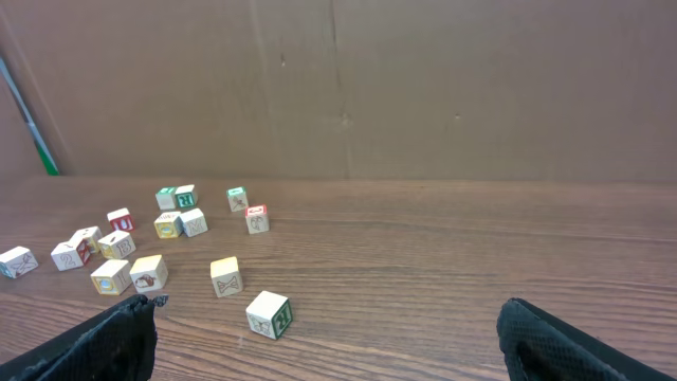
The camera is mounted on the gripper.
[request] To make the plain cube at pixel 149,273 bump the pale wooden cube at pixel 269,310 by a sideways shove, should the shove go rightward or leftward, as the camera sees it?
[reply] Rightward.
[request] If a sideways scanning beam hits the pale wooden cube at pixel 269,310 after the plain cube at pixel 149,273, is it travelling toward the right or left?
[reply] Right.
